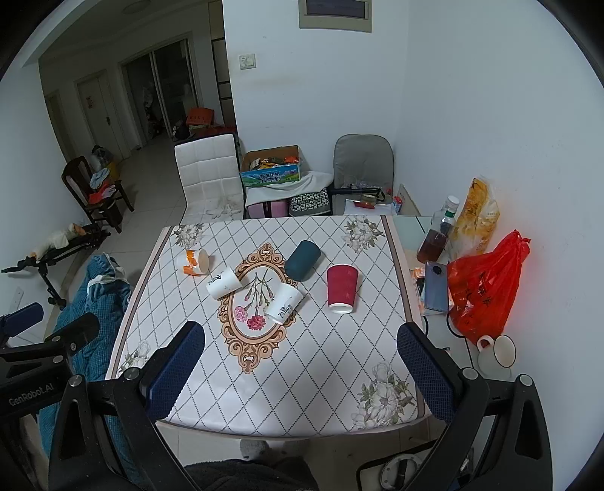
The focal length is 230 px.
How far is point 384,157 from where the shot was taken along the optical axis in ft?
4.281

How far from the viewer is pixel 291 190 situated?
1.301 meters

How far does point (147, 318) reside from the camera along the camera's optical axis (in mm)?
572

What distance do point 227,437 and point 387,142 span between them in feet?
5.301

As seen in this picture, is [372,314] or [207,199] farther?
[207,199]

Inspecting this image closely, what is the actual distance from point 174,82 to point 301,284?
455.0 cm

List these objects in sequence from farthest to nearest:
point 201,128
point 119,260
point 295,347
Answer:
point 201,128, point 119,260, point 295,347

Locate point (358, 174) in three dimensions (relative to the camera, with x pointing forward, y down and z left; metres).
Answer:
(1.372, -0.520, -0.354)

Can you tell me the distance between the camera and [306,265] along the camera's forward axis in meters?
0.640

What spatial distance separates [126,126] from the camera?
2.991 m

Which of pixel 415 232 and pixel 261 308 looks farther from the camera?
pixel 415 232

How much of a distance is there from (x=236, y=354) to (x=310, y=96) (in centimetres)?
131.4

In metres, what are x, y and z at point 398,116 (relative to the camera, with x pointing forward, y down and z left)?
(1.148, -0.864, -0.593)

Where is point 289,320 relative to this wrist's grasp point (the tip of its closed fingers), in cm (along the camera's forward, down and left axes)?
(45.1, 12.7, 3.5)

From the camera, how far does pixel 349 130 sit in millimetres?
1256

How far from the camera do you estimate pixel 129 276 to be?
153.4cm

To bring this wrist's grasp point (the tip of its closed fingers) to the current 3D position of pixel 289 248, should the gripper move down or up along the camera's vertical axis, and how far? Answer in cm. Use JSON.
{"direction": "up", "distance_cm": 6.3}

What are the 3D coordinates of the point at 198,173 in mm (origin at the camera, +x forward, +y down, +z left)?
(1282, -520, 654)

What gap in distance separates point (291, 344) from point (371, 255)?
373 mm

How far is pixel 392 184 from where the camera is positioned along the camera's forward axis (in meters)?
1.392

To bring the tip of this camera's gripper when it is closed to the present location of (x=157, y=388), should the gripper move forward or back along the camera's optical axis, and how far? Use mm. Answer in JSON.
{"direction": "back", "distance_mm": 69}

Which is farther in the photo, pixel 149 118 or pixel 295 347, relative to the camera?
pixel 149 118

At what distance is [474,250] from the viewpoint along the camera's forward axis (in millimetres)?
557

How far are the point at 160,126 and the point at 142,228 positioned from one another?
3.306 meters

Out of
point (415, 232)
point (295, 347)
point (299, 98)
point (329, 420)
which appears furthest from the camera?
point (299, 98)

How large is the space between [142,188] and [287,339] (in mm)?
3029

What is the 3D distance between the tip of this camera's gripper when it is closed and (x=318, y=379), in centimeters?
42.9
